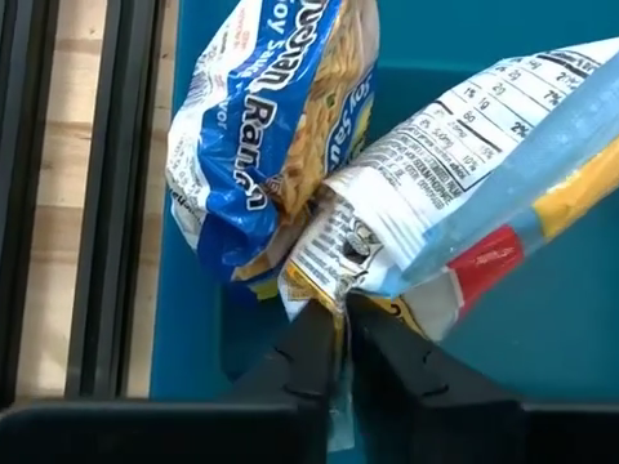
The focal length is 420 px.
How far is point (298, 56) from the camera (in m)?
0.106
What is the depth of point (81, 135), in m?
0.213
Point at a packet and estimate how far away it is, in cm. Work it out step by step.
Position in the image: (462, 192)
Opposite edges: (445, 94), (561, 231)
Apparent span = √((561 − 445)² + (231 − 94)²) = 180 px
True span ≈ 4.7 cm
Distance from the camera = focal length × true span / apparent span = 420 × 4.7 / 180 = 11.0 cm
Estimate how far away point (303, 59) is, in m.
0.105
